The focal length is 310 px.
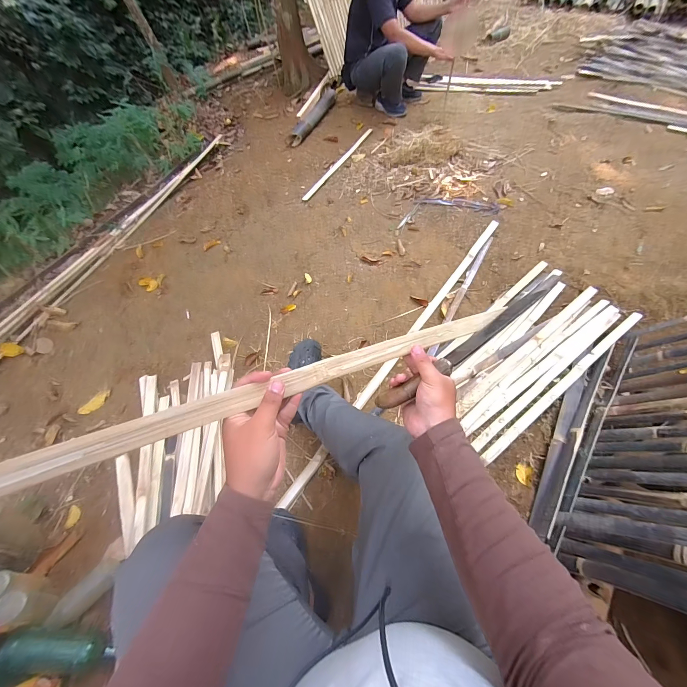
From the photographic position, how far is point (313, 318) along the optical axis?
4.111 ft

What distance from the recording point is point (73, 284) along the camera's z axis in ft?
4.866

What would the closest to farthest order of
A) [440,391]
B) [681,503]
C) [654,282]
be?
[440,391]
[681,503]
[654,282]

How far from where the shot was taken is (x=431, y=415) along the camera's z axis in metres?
0.424

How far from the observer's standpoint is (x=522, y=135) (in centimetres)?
191.2

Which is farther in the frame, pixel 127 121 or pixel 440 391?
pixel 127 121

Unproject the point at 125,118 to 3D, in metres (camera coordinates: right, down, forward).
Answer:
(-1.378, -1.423, 1.943)

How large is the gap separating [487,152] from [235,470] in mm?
2163

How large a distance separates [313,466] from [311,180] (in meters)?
1.589

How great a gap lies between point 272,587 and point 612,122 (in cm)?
293.2

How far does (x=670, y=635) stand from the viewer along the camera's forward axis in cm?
74.8

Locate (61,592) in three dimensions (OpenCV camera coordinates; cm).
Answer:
(-74.5, 65.8, 81.3)

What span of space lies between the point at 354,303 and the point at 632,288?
1.174 m

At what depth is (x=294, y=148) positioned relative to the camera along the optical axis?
198.0cm

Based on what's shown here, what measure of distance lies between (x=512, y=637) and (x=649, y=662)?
94.0cm

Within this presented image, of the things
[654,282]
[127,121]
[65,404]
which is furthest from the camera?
[127,121]

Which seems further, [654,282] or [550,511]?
[654,282]

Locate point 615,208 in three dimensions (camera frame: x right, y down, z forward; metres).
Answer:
(1.354, -0.671, 1.532)

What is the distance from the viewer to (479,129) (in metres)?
1.926

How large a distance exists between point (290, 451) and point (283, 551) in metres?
0.299

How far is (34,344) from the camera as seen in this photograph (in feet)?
4.320

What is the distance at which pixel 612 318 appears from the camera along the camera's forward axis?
3.835 feet

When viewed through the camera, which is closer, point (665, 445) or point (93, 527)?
point (665, 445)
